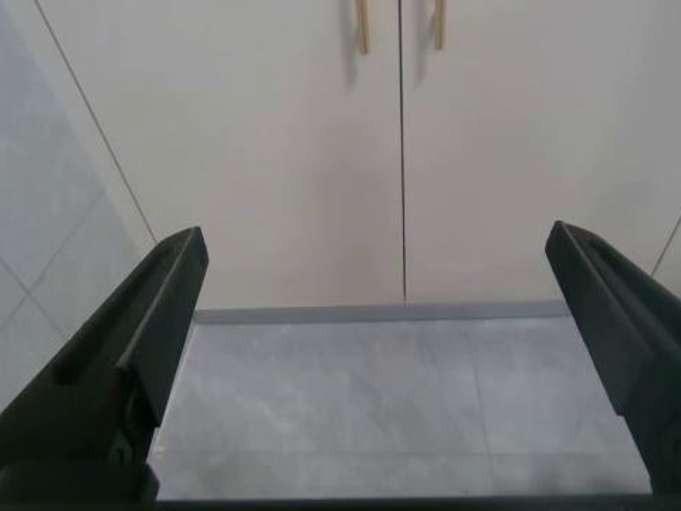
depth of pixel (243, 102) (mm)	599
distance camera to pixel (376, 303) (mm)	866
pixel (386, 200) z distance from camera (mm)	697
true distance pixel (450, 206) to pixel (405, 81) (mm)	209
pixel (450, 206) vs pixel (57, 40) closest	pixel (57, 40)
